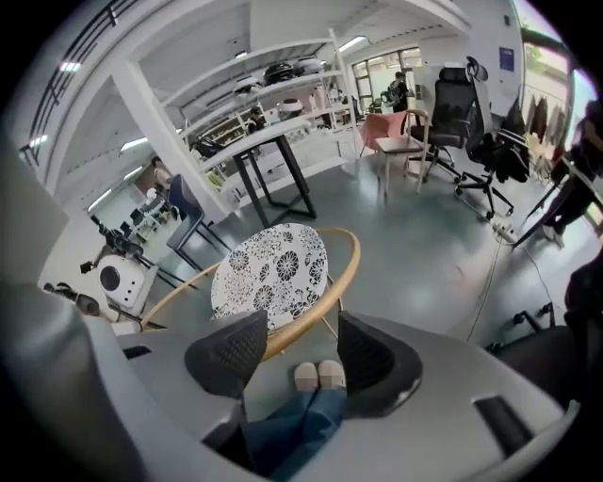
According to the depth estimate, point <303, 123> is 603 mm from the camera.
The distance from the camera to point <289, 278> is 349 mm.
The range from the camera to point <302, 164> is 2613 mm.
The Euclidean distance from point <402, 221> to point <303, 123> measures 908 mm.
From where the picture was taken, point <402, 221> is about 915 mm away.
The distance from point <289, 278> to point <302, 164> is 2797 mm.
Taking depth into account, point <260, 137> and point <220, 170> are 1604 mm apart.
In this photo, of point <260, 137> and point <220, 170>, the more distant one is point <220, 170>.
